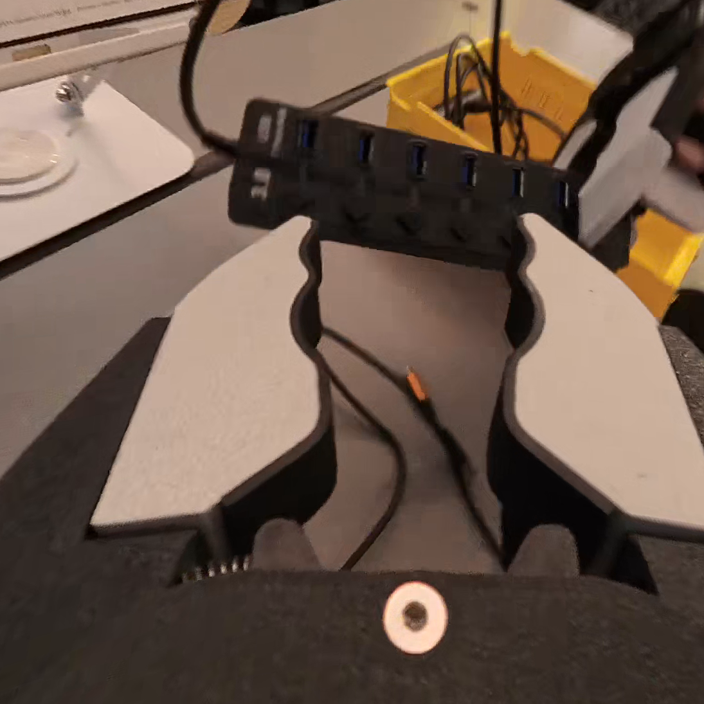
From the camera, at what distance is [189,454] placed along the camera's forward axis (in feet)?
0.25

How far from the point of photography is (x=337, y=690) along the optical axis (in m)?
0.05

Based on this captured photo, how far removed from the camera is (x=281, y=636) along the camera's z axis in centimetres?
5.5

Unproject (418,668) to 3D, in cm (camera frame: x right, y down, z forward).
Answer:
(0.7, 2.7, 5.2)

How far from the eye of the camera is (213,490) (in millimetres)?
71

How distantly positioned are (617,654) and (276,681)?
30mm

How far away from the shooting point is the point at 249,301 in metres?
0.10

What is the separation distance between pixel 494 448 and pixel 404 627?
3.3 cm

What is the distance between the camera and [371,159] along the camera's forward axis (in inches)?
7.62

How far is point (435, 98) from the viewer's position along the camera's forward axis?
0.47 m

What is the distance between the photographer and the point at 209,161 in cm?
46.1

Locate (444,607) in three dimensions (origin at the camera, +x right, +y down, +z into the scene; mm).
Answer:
(10, 24, 55)

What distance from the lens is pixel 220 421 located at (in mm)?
79

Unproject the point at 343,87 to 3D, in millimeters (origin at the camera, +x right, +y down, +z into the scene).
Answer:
(-7, -308, 555)
